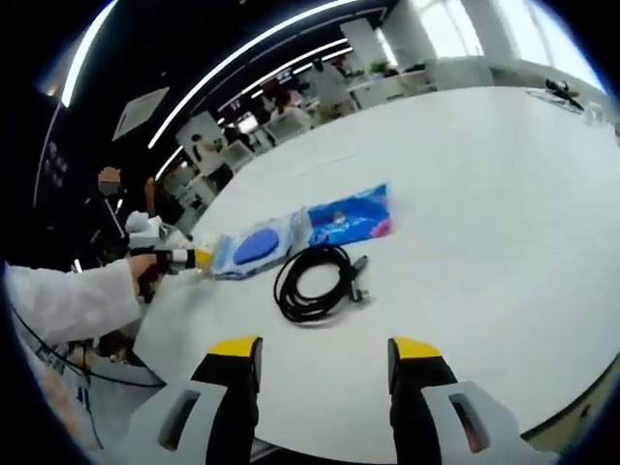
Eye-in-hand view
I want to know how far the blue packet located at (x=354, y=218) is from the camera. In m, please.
about 0.297 meters

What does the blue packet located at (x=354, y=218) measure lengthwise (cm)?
about 11.7 centimeters

